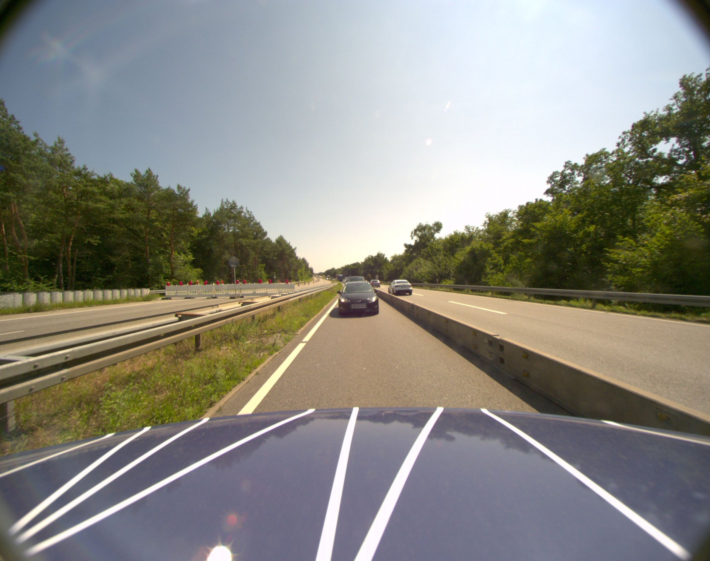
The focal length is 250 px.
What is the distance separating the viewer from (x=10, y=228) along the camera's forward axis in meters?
23.3

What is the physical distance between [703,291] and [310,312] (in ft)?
53.1

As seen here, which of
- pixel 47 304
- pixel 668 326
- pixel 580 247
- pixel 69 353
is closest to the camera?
pixel 69 353

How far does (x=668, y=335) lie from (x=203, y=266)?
51.6m

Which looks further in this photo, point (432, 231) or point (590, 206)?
point (432, 231)

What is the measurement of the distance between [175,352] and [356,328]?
224 inches

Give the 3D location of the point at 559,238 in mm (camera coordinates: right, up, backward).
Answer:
(15083, 3336, -18543)

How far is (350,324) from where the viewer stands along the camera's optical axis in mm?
9444

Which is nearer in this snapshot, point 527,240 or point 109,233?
point 527,240

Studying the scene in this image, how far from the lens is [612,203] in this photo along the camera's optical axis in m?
19.1

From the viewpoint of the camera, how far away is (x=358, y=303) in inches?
434

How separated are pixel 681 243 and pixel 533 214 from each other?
36.6 feet

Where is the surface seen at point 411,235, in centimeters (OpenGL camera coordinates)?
(1689, 1460, -7657)

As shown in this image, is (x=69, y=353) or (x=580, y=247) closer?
(x=69, y=353)

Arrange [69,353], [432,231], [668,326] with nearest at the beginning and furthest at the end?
[69,353] → [668,326] → [432,231]

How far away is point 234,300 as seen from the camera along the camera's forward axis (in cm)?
1725

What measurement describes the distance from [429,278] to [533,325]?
35.0m

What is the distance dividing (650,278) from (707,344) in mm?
8531

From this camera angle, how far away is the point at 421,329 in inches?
321

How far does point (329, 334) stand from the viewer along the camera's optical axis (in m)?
7.74

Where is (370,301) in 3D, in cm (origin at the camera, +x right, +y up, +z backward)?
(64, -81, -1134)

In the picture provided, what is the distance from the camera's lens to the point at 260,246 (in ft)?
175

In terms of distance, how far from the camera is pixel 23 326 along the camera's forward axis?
27.1 ft
